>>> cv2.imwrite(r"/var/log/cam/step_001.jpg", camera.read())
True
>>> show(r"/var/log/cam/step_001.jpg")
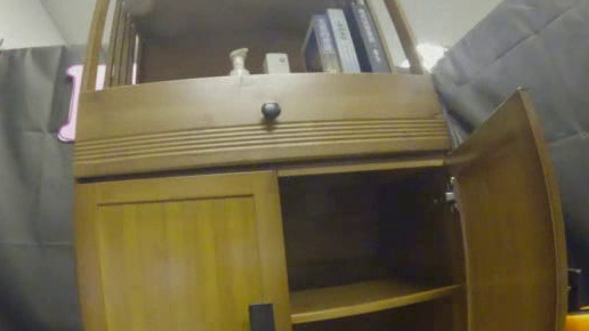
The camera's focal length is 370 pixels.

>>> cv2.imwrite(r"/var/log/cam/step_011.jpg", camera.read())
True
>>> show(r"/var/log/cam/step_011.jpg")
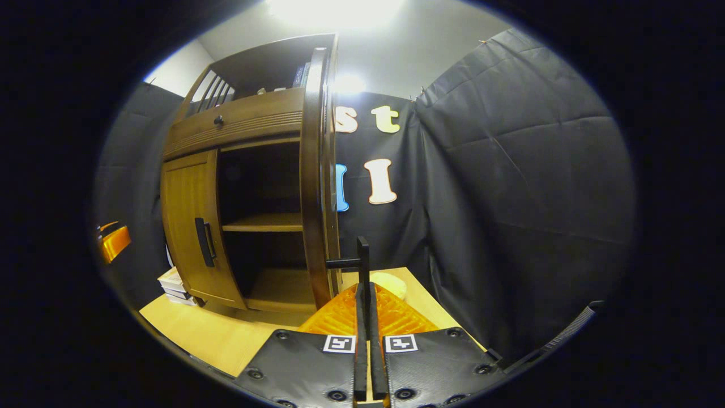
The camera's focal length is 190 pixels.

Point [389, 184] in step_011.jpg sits 124.5 centimetres from the camera.
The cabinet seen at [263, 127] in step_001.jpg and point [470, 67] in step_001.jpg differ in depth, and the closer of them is the cabinet seen at [263, 127] in step_001.jpg.
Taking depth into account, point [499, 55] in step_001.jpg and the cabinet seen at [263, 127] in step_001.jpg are 109.0 centimetres apart.
